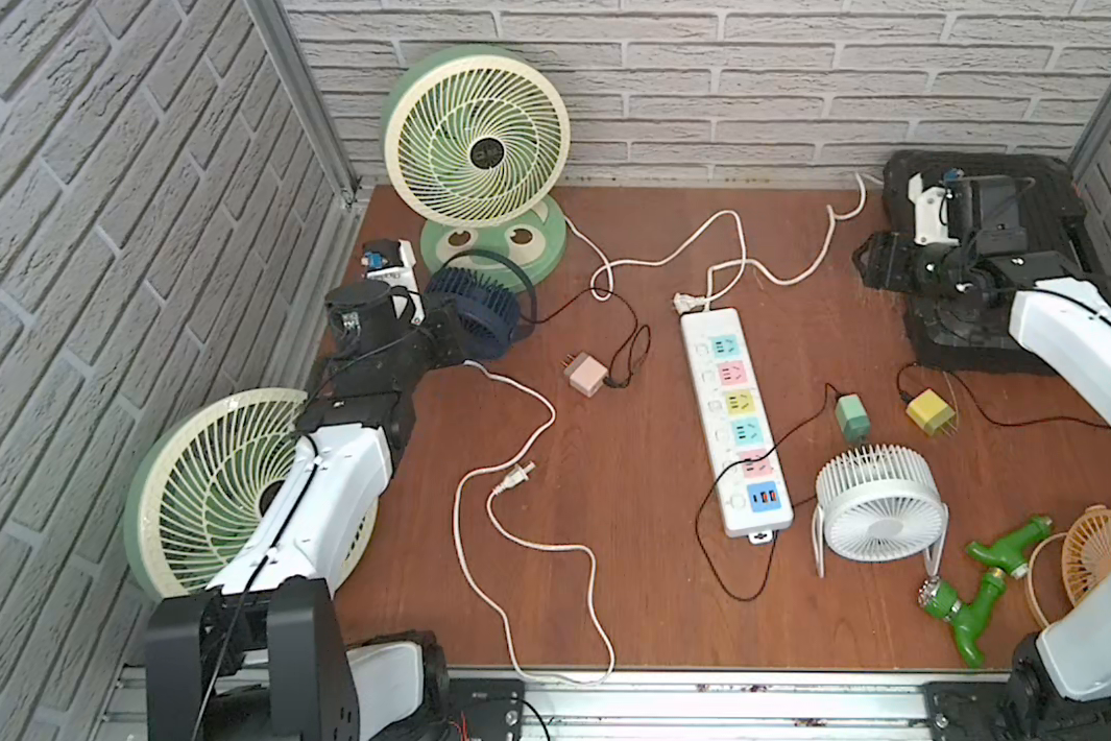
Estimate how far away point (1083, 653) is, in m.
0.617
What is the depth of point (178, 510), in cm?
70.3
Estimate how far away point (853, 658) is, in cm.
79.8
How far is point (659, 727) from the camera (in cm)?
78.1
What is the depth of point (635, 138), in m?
1.201
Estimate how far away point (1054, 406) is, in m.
0.986
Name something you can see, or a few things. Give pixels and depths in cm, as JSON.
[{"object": "white small desk fan", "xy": [876, 503], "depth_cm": 77.2}]
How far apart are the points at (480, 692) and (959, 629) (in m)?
0.504
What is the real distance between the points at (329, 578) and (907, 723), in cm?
60.7
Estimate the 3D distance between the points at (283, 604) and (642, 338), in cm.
65.1
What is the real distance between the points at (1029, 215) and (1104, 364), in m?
0.604
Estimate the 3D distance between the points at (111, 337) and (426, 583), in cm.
41.3
